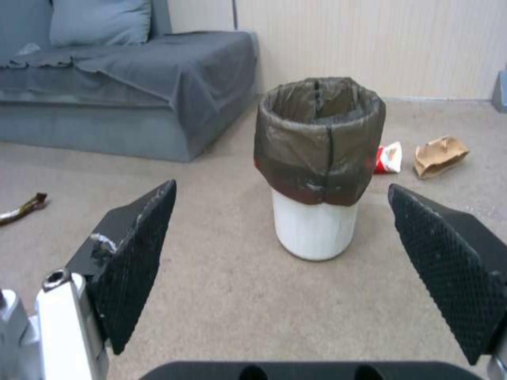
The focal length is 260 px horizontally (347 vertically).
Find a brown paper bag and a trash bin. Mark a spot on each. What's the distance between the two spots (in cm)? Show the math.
Brown paper bag: pixel (440, 154), depth: about 84.2 cm
Trash bin: pixel (317, 168), depth: about 48.4 cm
Difference in the image plane: about 50.0 cm
Depth difference = 84.2 - 48.4 = 35.8 cm
Distance = sqrt(difference in the image plane^2 + depth difference^2) = sqrt(50.0^2 + 35.8^2) = 61.5 cm
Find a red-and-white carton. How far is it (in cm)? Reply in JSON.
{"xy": [388, 157], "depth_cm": 85.4}
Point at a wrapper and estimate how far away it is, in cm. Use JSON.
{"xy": [21, 207], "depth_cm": 84.5}
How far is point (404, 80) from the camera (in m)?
1.363
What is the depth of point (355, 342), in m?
0.453
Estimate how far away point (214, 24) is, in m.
1.557
